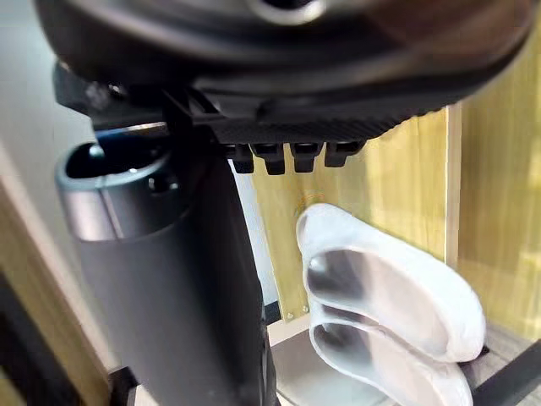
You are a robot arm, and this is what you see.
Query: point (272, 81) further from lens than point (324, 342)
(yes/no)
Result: No.
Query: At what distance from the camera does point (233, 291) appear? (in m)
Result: Approximately 0.063m.
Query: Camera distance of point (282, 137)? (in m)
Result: Approximately 0.069m.
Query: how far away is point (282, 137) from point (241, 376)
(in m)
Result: Approximately 0.066m.
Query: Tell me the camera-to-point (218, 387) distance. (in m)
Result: Approximately 0.064m.
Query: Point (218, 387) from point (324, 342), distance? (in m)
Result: Approximately 0.229m.
